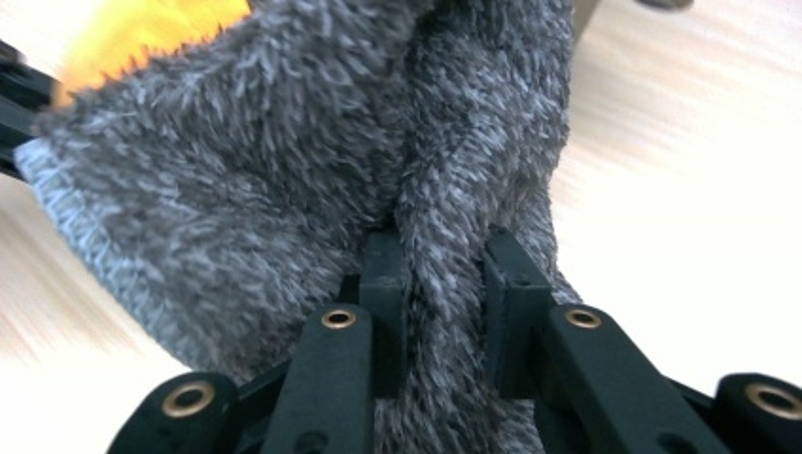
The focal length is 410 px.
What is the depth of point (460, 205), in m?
0.087
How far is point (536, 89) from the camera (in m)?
0.097
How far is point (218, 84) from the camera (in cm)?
8.0
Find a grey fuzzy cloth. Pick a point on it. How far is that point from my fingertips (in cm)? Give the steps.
Where the fingertips would meet: at (432, 250), depth ≈ 11.2 cm
Grey fuzzy cloth: at (286, 159), depth ≈ 8.6 cm
Forward = object depth - fingertip depth = 8.6 - 11.2 = -2.6 cm
Right of the fingertips ≈ -3.3 cm
Down from the fingertips ≈ -2.0 cm
Straight-line distance = √(forward² + right² + down²) = √((-2.6)² + (-3.3)² + (-2.0)²) = 4.7 cm
